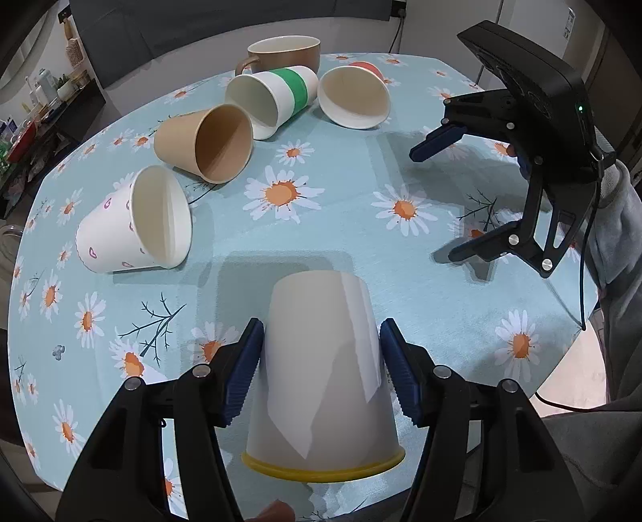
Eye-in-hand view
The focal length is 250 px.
- Please tell me the depth of the spot at pixel <283, 105> as seen from the camera. Report lengths in centimeters. No need to be exact. Answer in JSON.
- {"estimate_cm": 19}
- Can you tell if the spot at pixel <388, 197> is closer to the camera than the spot at pixel <313, 351>? Answer in JSON.
- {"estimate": false}
- Range to the spot at pixel <392, 83> in centimeters? No need to be exact. Answer in JSON.
- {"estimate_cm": 30}
